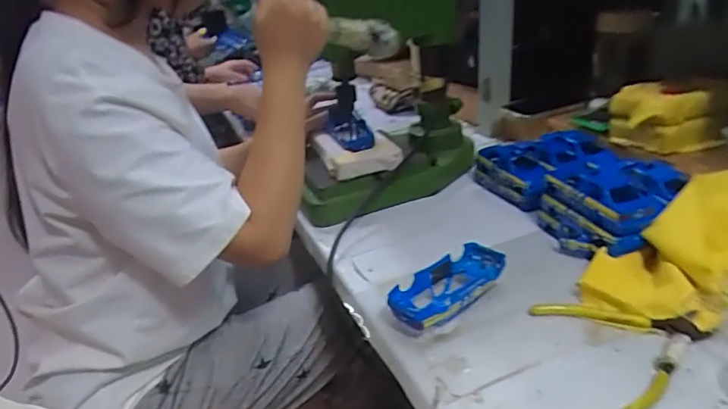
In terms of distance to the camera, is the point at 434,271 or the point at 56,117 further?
the point at 434,271

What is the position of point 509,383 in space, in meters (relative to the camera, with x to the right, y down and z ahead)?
(0.122, 0.150, 0.425)

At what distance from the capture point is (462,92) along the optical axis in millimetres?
1077

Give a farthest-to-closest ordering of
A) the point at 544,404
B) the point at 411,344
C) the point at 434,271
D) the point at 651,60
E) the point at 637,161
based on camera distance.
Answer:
the point at 651,60, the point at 637,161, the point at 434,271, the point at 411,344, the point at 544,404

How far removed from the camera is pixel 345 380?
2.344 feet

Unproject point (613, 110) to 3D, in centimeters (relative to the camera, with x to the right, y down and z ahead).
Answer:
(36.3, -13.6, 73.8)

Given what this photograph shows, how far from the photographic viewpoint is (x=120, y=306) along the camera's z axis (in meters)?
0.560

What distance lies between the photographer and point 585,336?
47.1 centimetres

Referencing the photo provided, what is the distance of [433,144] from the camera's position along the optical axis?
0.814 meters

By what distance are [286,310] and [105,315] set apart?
0.739 feet

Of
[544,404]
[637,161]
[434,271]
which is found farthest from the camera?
[637,161]

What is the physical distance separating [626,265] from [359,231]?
0.326 meters

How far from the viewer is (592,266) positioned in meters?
0.539

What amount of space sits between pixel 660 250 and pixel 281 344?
46.1cm

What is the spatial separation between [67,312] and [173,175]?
0.724ft

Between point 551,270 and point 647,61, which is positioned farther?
point 647,61

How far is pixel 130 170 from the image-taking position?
1.515ft

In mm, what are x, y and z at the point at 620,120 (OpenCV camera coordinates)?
(369, -121, 727)

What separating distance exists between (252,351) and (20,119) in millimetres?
374

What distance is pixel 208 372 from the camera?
640 millimetres

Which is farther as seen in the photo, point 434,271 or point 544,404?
point 434,271

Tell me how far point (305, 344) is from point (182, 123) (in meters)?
0.327

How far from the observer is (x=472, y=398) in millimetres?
414
